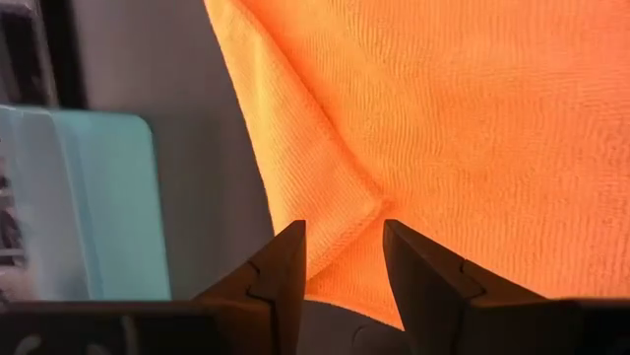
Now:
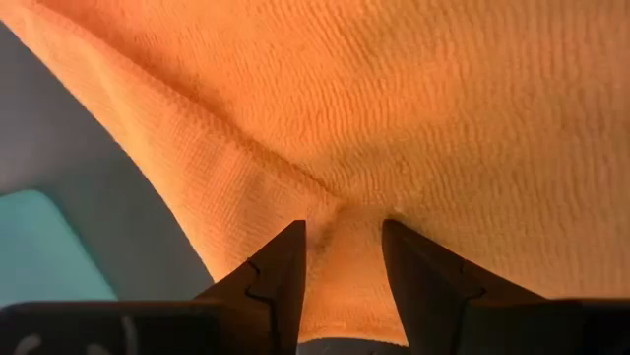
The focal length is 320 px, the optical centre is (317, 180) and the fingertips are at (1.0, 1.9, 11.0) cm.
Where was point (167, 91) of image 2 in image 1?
[300, 85]
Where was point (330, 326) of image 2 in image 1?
[337, 296]
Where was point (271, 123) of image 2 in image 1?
[359, 131]
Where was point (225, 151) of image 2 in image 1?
[321, 138]
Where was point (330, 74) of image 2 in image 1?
[411, 113]
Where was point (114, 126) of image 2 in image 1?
[245, 93]
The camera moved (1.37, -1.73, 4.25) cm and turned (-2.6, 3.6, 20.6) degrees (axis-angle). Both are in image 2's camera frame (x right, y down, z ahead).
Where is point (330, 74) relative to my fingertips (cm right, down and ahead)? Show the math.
Same point in image 1: (411, 113)
Lens distortion: small
With the camera's turn undone = (411, 113) rotated by (2.6, -3.6, -20.6) degrees = (359, 74)
Shift in x = 359 − 330 = 29 px
Pixels from centre = 359 − 317 = 42 px
Depth = (focal length × move right − pixels from centre × move ahead) ÷ shift = (320 × 1.37 − 42 × 4.25) ÷ 29 = (438.4 − 178.5) ÷ 29 = 259.9 ÷ 29 = 9.0 cm
Right of the camera = (x − centre x) × depth ÷ focal length = (330 − 317) × 9.0 ÷ 320 = 0.4 cm
Down from the camera = (y − centre y) × depth ÷ focal length = (74 − 180) × 9.0 ÷ 320 = -3.0 cm
From the fingertips = (right, down, depth) − fingertips = (0.4, -3.0, 9.0) − (1.0, 1.9, 11.0) = (-0.6, -4.9, -2.0) cm
Would closing now pinch that exact spot? no
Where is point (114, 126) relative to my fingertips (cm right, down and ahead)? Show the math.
Same point in image 1: (245, 93)
Lens distortion: small
With the camera's turn undone = (245, 93) rotated by (2.6, -3.6, -20.6) degrees = (193, 111)
Shift in x = 193 − 114 = 79 px
Pixels from centre = 193 − 317 = -124 px
Depth = (focal length × move right − pixels from centre × move ahead) ÷ shift = (320 × 1.37 − (-124) × 4.25) ÷ 79 = (438.4 − (-527)) ÷ 79 = 965.4 ÷ 79 = 12.2 cm
Right of the camera = (x − centre x) × depth ÷ focal length = (114 − 317) × 12.2 ÷ 320 = -7.7 cm
Down from the camera = (y − centre y) × depth ÷ focal length = (126 − 180) × 12.2 ÷ 320 = -2.1 cm
From the fingertips = (right, down, depth) − fingertips = (-7.7, -2.1, 12.2) − (1.0, 1.9, 11.0) = (-8.7, -4.0, 1.2) cm
Would closing now pinch that exact spot? no
